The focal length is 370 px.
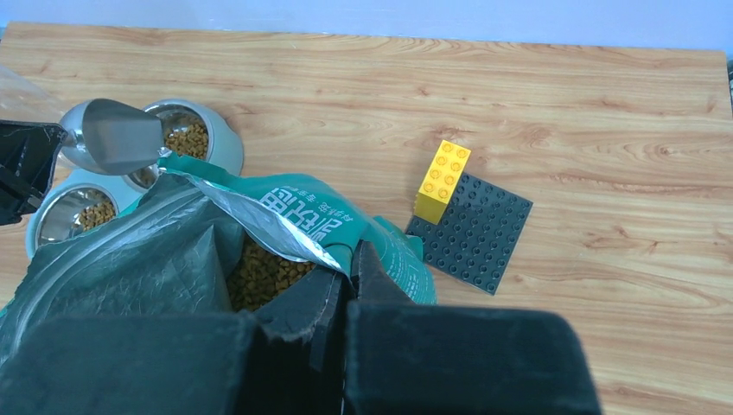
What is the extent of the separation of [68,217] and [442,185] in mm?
493

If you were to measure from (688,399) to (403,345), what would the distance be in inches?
21.77

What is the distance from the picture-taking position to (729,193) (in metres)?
0.454

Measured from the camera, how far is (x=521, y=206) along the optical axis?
18.28 inches

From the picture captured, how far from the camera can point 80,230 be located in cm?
49.8

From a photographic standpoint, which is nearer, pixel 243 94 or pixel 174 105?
pixel 174 105

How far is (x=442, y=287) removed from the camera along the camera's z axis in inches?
18.01

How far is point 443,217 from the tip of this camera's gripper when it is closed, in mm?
339

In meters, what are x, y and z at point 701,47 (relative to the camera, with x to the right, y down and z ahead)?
(0.460, -0.214, 0.500)

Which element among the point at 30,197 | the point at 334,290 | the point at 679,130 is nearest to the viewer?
the point at 334,290

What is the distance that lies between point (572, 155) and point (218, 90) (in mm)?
509

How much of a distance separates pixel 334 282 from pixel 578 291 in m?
0.443

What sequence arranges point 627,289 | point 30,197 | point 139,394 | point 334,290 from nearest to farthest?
point 139,394
point 334,290
point 30,197
point 627,289

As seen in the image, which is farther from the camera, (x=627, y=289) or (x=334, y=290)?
(x=627, y=289)

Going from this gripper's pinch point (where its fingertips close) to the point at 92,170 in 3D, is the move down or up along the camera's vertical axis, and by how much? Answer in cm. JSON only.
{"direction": "up", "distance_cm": 5.2}

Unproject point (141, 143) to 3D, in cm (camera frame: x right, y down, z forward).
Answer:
(-23.7, -6.6, 39.3)

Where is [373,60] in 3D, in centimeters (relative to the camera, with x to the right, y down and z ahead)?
(1.6, -21.3, 54.4)

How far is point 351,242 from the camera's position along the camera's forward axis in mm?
134

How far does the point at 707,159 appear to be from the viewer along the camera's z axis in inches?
18.34

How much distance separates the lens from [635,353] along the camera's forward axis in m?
0.421

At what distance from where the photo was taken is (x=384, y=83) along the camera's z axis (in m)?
0.533

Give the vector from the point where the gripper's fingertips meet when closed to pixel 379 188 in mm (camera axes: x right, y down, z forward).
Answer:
(28, -40, 347)

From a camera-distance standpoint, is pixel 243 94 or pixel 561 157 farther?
pixel 243 94

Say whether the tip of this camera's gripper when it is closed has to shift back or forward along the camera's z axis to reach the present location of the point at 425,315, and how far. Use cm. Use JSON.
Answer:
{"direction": "back", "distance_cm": 11.5}

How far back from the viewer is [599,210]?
0.463 meters

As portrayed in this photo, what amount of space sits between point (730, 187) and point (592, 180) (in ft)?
0.531

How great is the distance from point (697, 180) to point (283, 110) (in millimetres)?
553
